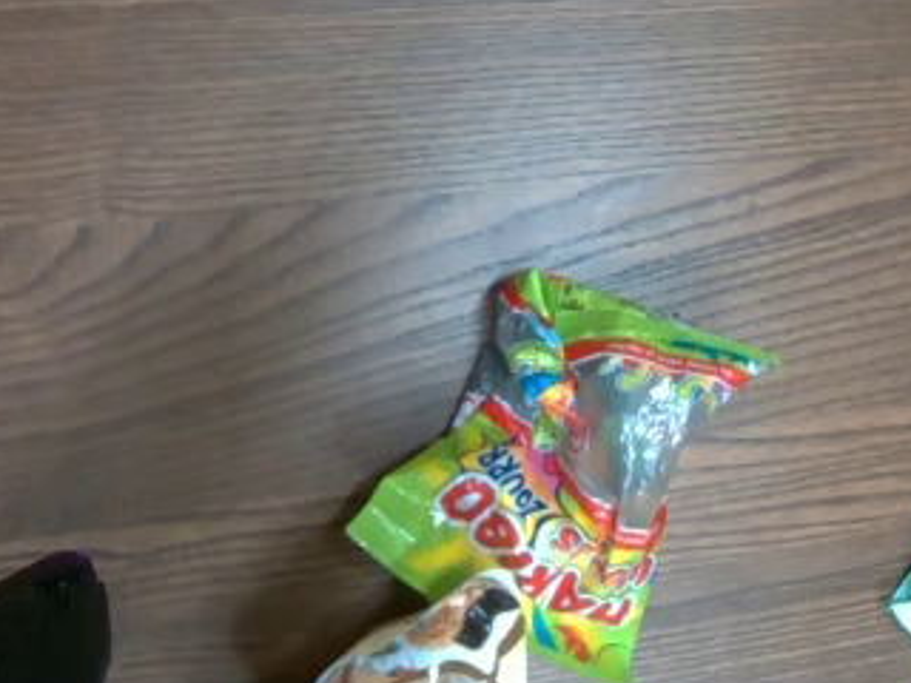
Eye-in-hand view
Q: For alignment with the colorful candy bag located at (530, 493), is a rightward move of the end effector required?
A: no
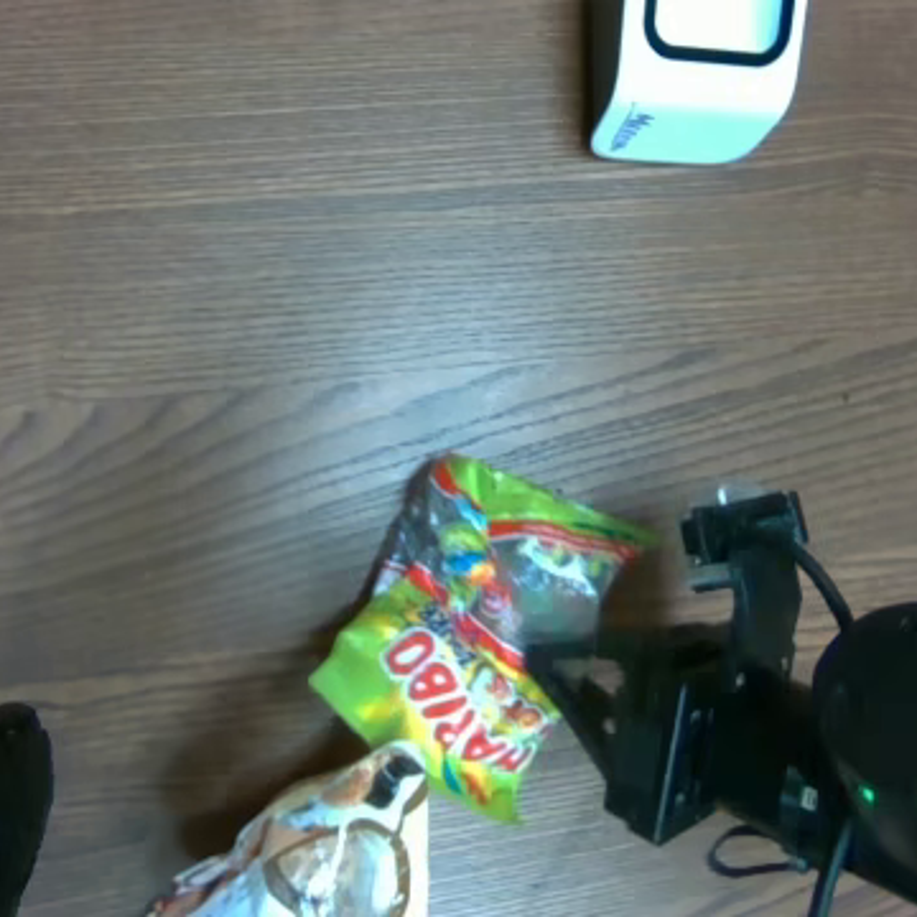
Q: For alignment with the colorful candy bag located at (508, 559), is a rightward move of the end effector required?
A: yes
